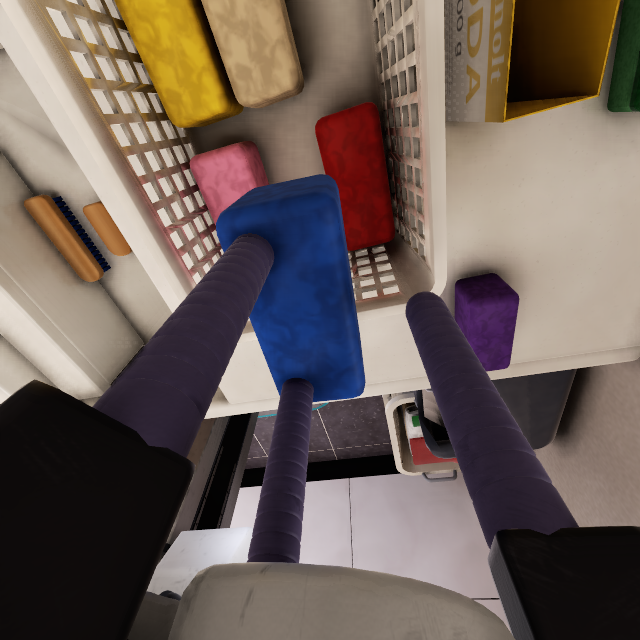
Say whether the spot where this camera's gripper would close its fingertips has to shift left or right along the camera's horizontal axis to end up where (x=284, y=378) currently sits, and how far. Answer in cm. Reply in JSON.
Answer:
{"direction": "left", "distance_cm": 2.1}

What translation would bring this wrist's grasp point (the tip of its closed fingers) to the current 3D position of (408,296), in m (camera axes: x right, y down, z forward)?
(0.070, -0.017, 0.100)

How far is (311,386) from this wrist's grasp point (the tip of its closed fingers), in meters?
0.04

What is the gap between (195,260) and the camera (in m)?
0.26

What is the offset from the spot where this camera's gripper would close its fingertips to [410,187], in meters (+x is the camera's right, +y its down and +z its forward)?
(0.067, -0.100, 0.086)

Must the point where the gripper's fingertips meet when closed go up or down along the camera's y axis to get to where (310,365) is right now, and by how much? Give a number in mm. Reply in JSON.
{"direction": "down", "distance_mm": 26}

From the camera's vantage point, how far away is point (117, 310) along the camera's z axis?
68.4 cm

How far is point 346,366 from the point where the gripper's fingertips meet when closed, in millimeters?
28

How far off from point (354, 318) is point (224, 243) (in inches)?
2.55

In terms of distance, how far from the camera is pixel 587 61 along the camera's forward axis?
0.17 metres

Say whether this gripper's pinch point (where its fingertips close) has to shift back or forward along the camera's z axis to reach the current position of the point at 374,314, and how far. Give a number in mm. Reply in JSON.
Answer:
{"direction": "forward", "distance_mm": 101}

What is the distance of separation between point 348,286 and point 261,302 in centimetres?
3.8

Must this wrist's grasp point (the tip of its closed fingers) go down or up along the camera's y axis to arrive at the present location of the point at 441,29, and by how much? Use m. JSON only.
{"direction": "up", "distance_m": 0.141}

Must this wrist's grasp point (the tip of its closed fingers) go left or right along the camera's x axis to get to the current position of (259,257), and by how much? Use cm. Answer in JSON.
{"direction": "left", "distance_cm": 2.4}

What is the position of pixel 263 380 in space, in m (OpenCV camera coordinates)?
(-0.091, 0.097, 0.471)

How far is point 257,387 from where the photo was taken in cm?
48.1

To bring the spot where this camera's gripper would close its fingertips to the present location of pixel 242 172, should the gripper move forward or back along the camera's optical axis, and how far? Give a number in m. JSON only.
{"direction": "forward", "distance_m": 0.101}

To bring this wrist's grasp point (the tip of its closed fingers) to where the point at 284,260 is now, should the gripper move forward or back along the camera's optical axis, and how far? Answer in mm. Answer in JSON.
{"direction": "back", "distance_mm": 25}

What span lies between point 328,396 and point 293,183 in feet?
0.36

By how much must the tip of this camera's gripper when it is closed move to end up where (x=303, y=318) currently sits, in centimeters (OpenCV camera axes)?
(-1.0, 0.2, -1.0)
